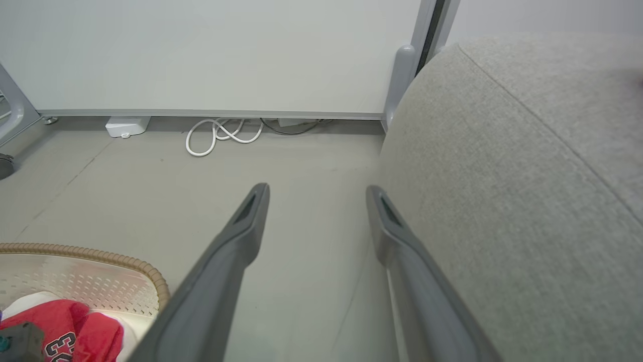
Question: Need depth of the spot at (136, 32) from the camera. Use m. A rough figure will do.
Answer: around 0.49 meters

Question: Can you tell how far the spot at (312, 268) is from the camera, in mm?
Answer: around 420 millimeters

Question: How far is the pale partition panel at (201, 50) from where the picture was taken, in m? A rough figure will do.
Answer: around 0.52 meters

